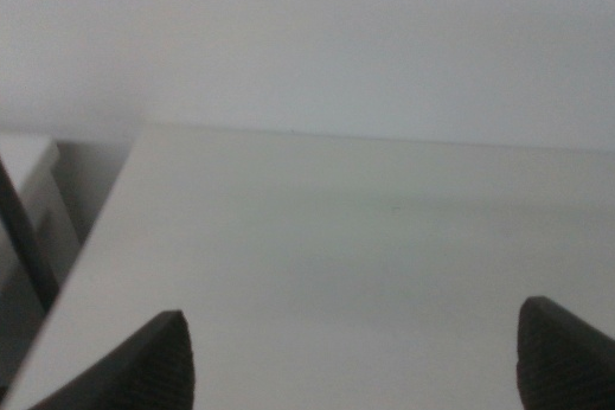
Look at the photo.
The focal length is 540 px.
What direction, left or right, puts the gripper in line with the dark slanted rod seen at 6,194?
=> Left.
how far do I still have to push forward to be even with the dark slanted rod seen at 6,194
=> Roughly 273 mm.
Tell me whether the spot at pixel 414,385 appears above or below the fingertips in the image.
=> Below.
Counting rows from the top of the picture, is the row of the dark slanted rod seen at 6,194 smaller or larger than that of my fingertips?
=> Smaller.
